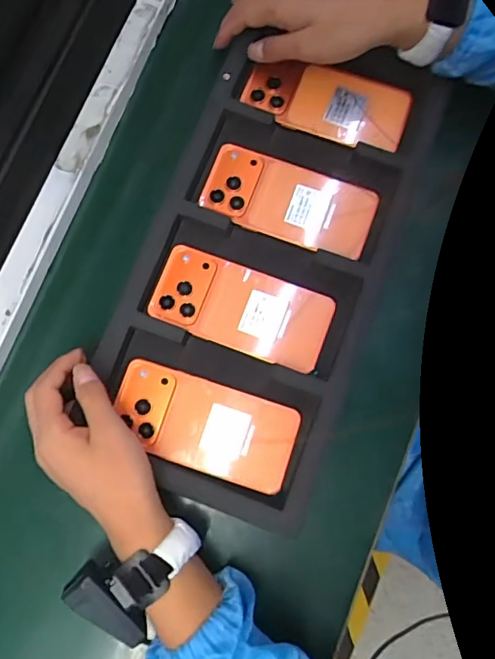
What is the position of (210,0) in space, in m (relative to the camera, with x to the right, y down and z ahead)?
(-0.040, -0.364, 0.557)

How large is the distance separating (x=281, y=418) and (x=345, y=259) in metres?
0.159

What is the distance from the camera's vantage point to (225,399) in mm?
453

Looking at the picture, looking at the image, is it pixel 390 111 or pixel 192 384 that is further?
pixel 390 111

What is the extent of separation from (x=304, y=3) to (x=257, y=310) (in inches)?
10.85

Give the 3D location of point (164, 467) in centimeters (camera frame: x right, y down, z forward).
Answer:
(-7.1, 11.9, 43.2)

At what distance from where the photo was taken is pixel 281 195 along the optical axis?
0.483 meters

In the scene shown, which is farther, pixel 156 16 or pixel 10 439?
pixel 156 16

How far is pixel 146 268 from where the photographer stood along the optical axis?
18.73 inches

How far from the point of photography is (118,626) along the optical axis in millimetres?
392

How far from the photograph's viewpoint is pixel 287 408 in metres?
0.450

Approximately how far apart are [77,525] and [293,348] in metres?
0.252

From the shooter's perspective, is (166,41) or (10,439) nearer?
(10,439)

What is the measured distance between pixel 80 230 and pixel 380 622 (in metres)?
1.058

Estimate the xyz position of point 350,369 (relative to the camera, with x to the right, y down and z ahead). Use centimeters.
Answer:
(9.2, 3.6, 45.2)

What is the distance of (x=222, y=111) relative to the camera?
1.594 feet

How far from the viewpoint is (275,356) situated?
18.11 inches

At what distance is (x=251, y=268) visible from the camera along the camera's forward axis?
0.477 metres

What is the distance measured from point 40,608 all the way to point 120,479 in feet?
0.543

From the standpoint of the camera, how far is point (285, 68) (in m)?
0.487

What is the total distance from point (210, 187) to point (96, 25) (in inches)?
7.44
